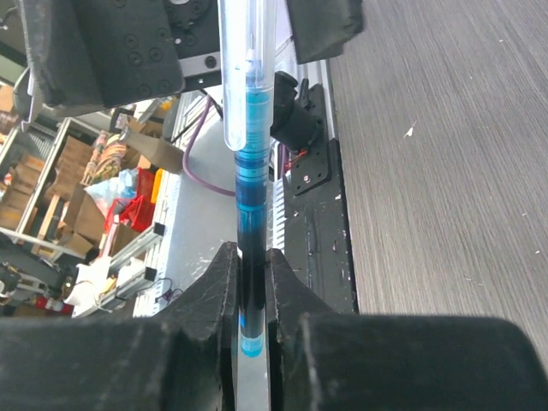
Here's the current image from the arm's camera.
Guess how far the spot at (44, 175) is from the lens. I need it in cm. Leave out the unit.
355.3
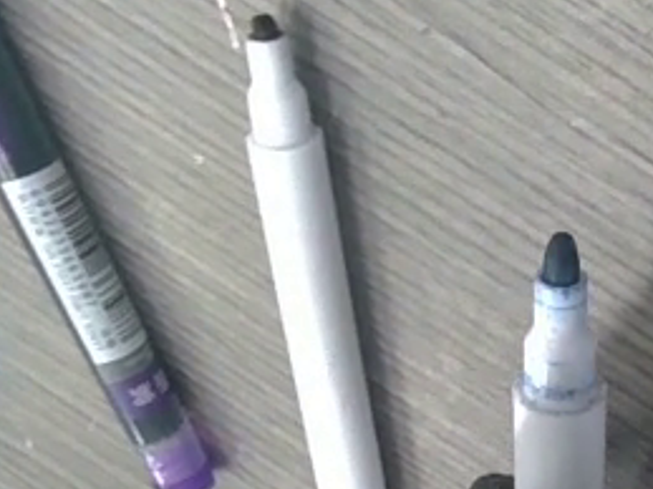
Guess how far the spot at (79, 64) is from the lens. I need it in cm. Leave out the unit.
15.8
